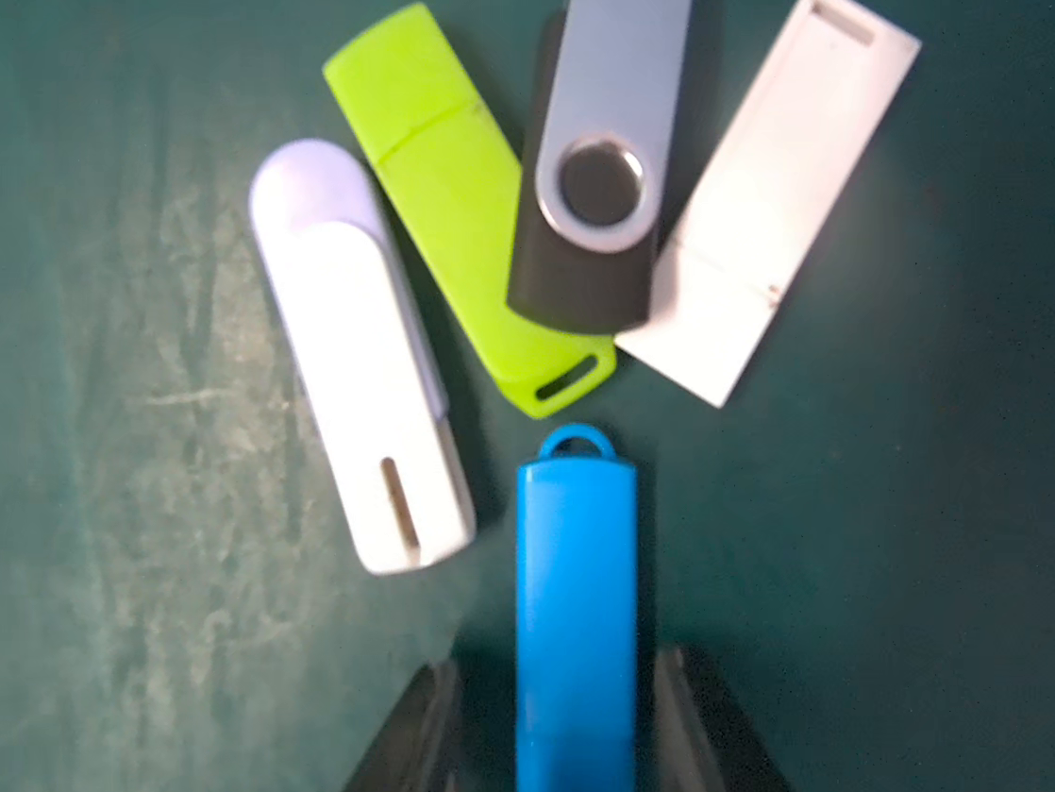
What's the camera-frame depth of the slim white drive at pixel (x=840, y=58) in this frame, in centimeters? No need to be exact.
around 9 cm
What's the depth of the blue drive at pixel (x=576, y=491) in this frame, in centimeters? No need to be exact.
around 9 cm
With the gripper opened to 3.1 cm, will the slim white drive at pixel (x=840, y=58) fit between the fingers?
yes
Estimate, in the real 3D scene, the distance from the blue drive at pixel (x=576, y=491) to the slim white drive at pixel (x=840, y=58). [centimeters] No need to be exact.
around 7 cm
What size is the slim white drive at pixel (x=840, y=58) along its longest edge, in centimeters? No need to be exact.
around 6 cm
